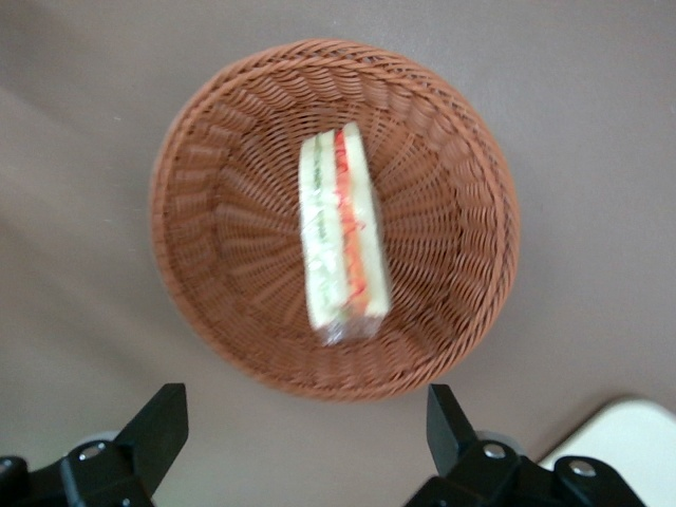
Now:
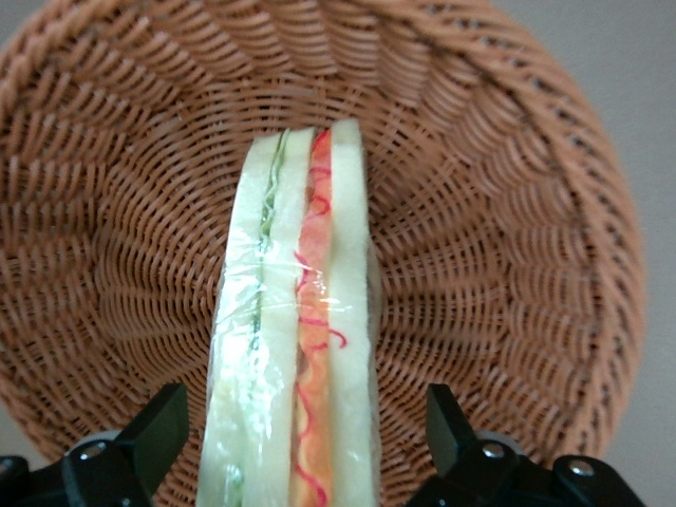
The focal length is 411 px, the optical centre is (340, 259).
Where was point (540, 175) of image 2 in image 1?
[452, 135]
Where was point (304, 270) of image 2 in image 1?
[340, 198]
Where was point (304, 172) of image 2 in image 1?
[332, 153]
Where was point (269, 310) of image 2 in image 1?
[327, 217]
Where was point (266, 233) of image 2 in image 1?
[318, 185]
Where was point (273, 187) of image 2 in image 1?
[317, 163]
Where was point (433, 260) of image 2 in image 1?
[410, 192]
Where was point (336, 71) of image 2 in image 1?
[341, 97]
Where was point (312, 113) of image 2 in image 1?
[331, 121]
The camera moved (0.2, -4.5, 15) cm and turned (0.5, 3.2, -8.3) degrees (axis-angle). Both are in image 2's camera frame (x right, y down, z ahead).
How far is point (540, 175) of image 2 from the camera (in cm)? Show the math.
Match in image 1: (452, 135)
Lens distortion: small
Without the rotation = (452, 135) rotated by (-0.5, -3.2, 8.3) degrees = (444, 156)
Parallax in x = 444 − 540 = -96 px
Pixels from centre = 444 − 340 = 104 px
Depth = (focal length × move right − pixels from centre × move ahead) ÷ parallax = (411 × 0.2 − 104 × 15) ÷ (-96) = (82.2 − 1560) ÷ (-96) = -1477.8 ÷ (-96) = 15.4 cm
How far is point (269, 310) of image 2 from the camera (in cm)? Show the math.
Match in image 1: (327, 217)
Lens distortion: small
Without the rotation = (327, 217) rotated by (-0.5, -3.2, 8.3) degrees = (310, 217)
Parallax in y = 217 − 310 = -93 px
Pixels from centre = 217 − 259 = -42 px
Depth = (focal length × move down − pixels from centre × move ahead) ÷ parallax = (411 × (-4.5) − (-42) × 15) ÷ (-93) = (-1849.5 − (-630)) ÷ (-93) = -1219.5 ÷ (-93) = 13.1 cm
